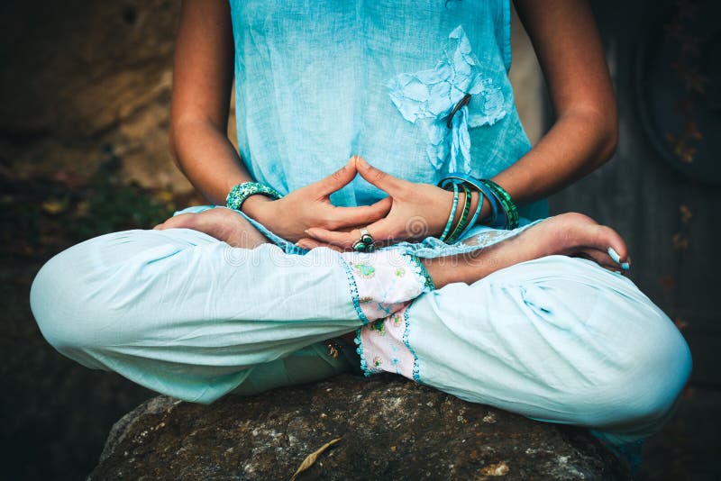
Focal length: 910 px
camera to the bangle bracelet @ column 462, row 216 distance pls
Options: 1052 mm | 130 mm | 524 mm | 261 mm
1052 mm
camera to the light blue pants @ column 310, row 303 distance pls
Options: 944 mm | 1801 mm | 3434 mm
944 mm
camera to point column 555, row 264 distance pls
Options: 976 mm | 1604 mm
976 mm
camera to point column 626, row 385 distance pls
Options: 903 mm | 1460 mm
903 mm
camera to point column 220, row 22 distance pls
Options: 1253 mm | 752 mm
1253 mm
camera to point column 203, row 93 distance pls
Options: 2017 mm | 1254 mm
1254 mm
